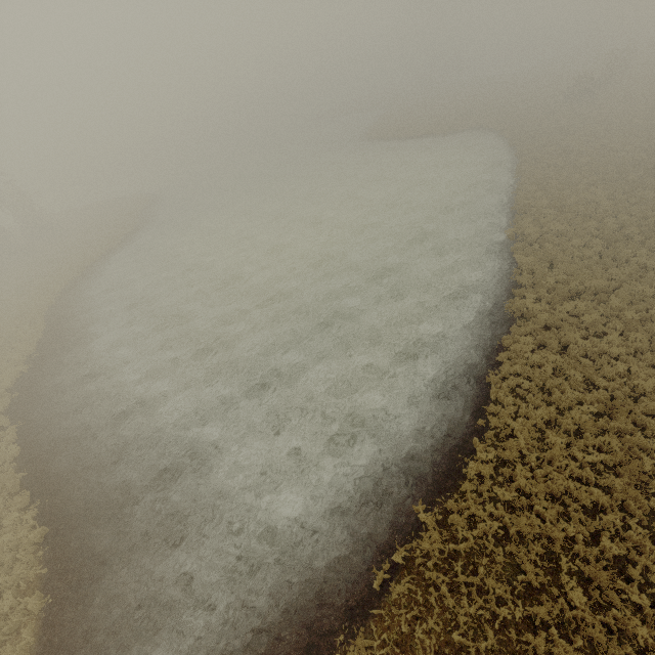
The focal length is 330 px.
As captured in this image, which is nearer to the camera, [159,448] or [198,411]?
[159,448]

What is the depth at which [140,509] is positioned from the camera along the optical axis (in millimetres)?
12273

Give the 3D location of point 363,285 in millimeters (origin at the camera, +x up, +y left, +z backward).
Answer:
(2697, -2307, -20797)

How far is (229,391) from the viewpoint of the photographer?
1605 centimetres

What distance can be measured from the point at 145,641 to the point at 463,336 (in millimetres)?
15631

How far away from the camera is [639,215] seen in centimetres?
1902

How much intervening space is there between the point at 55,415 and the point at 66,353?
591 cm

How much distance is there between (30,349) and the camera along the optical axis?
72.3 ft

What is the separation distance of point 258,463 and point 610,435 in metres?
12.1

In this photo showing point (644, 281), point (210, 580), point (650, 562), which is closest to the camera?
point (650, 562)

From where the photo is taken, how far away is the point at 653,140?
1013 inches

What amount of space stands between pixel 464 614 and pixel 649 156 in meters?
33.3

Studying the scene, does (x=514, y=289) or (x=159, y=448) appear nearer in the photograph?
(x=159, y=448)

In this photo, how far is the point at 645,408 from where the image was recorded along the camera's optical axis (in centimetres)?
1077

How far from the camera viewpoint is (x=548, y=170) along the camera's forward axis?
26.5m

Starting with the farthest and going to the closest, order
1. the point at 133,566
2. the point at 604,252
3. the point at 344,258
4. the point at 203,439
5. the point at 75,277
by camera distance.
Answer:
the point at 75,277 → the point at 344,258 → the point at 604,252 → the point at 203,439 → the point at 133,566

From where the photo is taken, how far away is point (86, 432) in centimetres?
1577

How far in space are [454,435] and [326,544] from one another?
570 cm

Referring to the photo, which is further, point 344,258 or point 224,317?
point 344,258
